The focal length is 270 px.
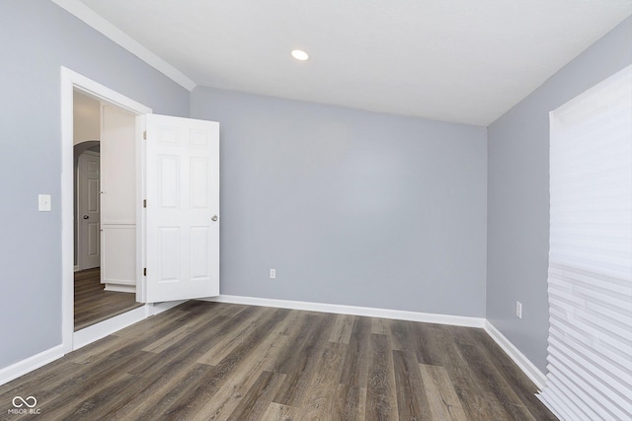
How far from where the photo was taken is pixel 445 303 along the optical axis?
304 cm

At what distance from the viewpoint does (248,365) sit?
2104mm

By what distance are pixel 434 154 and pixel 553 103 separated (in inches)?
49.6

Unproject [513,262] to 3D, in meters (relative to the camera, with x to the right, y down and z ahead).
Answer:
(1.71, 0.45, 2.37)

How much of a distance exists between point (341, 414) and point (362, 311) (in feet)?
5.44

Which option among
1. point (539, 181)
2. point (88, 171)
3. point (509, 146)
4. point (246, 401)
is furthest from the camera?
point (88, 171)

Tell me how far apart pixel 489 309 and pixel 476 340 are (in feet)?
1.34

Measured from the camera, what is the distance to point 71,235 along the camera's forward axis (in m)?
2.22

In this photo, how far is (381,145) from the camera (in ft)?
10.5

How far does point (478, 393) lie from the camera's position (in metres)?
1.83

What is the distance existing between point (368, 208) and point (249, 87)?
6.62 feet

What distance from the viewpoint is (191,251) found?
319 centimetres

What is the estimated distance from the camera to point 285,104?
3.40 meters

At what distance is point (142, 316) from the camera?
117 inches

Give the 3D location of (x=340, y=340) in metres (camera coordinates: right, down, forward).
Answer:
(0.23, 1.22, 2.57)

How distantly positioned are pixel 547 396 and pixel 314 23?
2839 millimetres

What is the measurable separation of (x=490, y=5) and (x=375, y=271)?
253 cm

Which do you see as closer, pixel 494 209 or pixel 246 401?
pixel 246 401

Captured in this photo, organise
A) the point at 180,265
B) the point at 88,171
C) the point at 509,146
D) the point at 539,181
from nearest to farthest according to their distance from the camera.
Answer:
1. the point at 539,181
2. the point at 509,146
3. the point at 180,265
4. the point at 88,171

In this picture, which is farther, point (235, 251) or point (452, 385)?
point (235, 251)

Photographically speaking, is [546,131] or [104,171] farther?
[104,171]

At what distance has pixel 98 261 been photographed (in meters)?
5.08

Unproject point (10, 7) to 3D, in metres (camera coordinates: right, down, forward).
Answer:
(-2.04, -1.35, 1.82)
